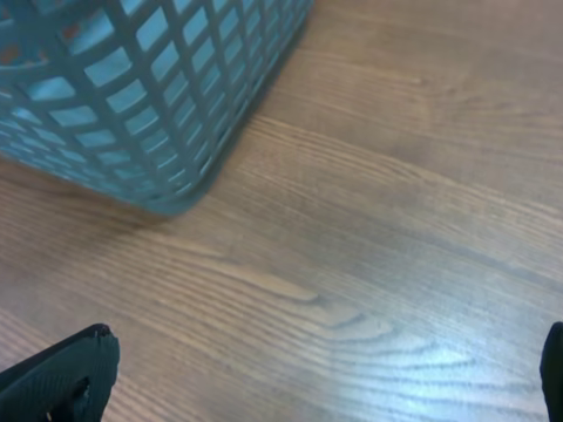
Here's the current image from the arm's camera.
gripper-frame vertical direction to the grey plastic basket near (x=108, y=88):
Up.
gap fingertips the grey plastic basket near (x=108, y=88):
18.5 cm.
